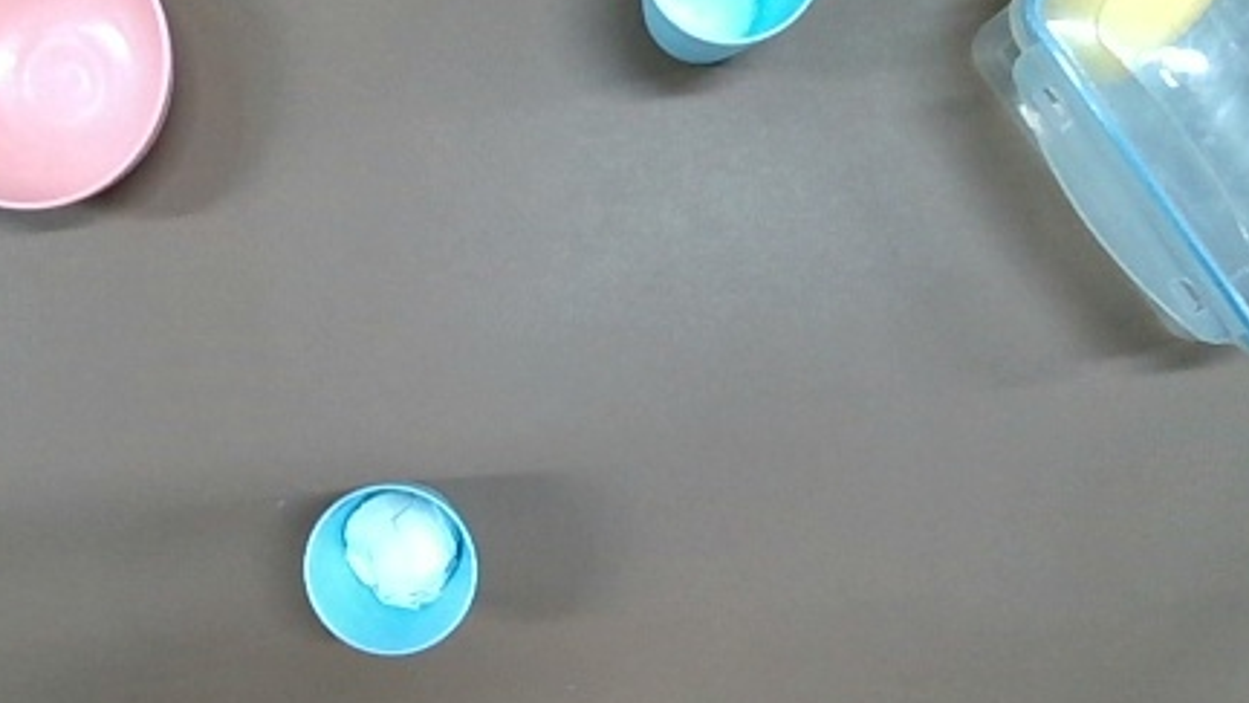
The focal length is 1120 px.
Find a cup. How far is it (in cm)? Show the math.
Location: (403, 527)
Endpoints: (390, 484), (390, 655)
Span in pixels = 655 - 484 = 171 px
Actual span: about 8.5 cm
Depth = focal length * actual span / span in pixels = 1120 * 8.5 / 171 = 55.7 cm
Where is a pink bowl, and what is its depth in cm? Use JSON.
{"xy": [24, 65], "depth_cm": 53.9}
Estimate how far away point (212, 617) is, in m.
0.58
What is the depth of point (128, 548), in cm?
57.8
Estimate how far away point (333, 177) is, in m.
0.55
